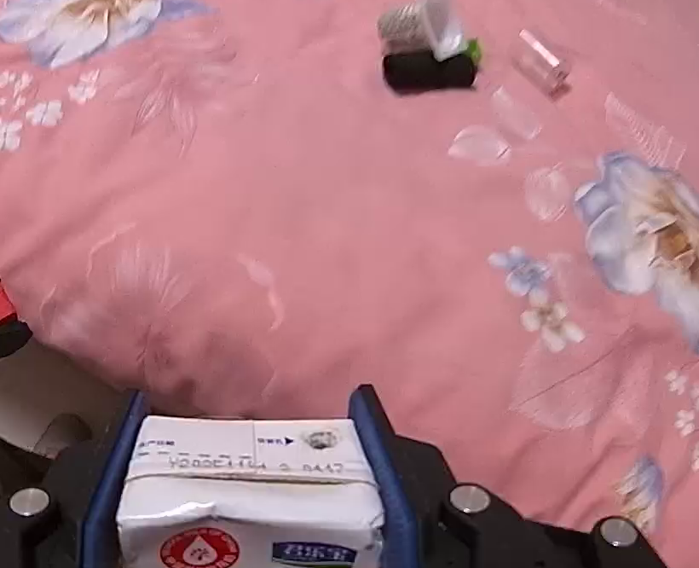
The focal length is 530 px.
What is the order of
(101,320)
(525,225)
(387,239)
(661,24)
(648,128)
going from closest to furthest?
(101,320), (387,239), (525,225), (648,128), (661,24)

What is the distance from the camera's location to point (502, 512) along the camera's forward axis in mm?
77

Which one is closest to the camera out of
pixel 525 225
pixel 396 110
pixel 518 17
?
pixel 525 225

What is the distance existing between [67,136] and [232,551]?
34.7cm

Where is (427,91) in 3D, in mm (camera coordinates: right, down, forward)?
(75, -169, 445)

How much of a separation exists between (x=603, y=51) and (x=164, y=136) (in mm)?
532

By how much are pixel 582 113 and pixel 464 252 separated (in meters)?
0.258

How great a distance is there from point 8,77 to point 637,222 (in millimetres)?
568

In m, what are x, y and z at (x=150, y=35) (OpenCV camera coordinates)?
(-0.173, -0.228, 0.414)

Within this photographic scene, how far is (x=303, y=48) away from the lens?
44.6cm

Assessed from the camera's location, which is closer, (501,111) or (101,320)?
(101,320)

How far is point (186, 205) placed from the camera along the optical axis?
31.0 cm

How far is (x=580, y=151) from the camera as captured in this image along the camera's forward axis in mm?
439

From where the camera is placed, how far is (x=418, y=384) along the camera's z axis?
0.287 m

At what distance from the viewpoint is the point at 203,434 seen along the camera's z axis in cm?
10.0

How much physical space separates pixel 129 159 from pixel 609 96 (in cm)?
48.5

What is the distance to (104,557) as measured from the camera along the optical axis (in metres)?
0.070

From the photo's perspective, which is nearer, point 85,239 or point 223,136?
point 85,239

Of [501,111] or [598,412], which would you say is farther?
[501,111]

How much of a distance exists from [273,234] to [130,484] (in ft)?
0.782

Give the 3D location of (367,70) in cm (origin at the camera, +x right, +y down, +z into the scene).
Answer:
(2.2, -19.1, 44.6)

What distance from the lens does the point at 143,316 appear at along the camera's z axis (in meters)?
0.286

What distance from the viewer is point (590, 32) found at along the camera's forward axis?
57.3 centimetres
